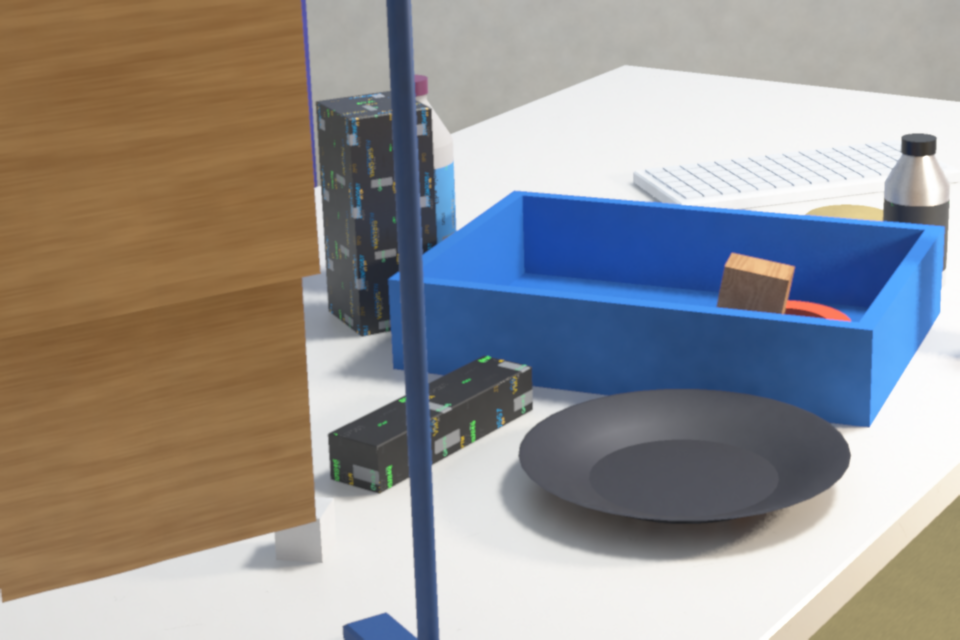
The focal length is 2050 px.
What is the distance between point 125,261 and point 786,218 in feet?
2.83

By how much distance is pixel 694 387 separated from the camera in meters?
1.52

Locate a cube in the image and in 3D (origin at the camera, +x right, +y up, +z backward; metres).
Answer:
(755,285), at (0.210, 0.026, -1.565)

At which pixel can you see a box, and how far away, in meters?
(366, 204), 1.659 meters

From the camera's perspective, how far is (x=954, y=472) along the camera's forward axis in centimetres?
141.6

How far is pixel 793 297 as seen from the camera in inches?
68.29

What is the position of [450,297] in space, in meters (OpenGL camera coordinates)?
(-0.023, 0.017, -1.579)

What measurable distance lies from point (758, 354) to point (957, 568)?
69.05 inches

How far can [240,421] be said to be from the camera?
104.9 cm

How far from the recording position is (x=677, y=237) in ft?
5.77

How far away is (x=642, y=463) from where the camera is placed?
4.663ft

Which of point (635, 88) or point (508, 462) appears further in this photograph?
point (635, 88)

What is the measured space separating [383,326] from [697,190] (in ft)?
1.47

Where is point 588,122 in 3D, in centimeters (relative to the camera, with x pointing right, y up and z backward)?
(12.4, 22.6, -234.4)

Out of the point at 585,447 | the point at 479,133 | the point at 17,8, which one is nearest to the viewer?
the point at 17,8

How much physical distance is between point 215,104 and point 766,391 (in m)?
0.65

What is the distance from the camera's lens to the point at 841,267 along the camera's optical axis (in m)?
1.71

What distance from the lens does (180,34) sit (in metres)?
0.95

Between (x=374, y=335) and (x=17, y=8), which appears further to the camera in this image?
(x=374, y=335)
